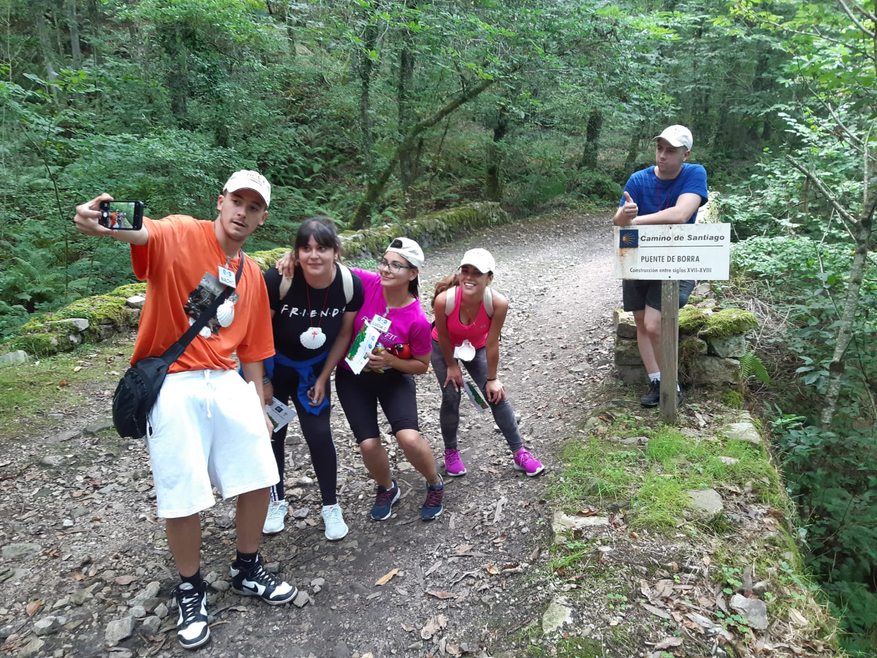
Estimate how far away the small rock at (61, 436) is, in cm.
454.3
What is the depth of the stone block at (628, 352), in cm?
505.5
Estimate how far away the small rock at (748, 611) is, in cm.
262.9
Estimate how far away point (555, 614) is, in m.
2.60
